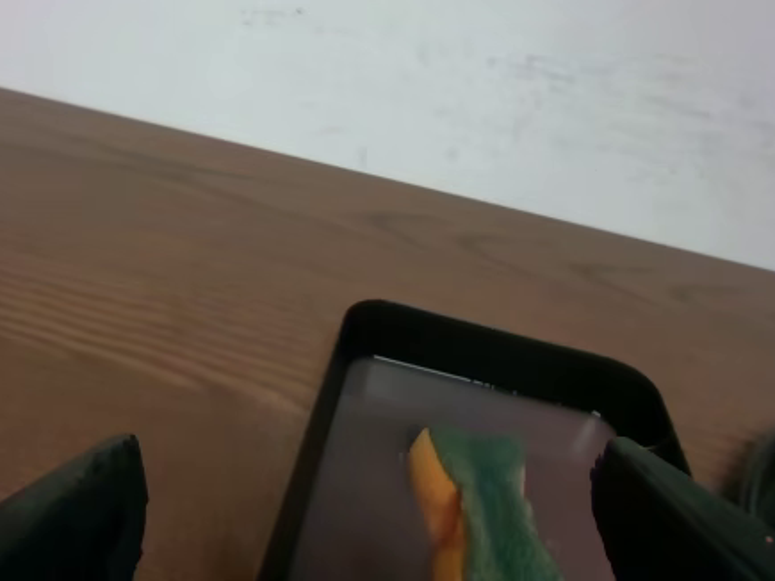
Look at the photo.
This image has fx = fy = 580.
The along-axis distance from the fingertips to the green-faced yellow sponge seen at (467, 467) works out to 13 centimeters.
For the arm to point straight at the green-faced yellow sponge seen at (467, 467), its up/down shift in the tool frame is 13 centimeters down.
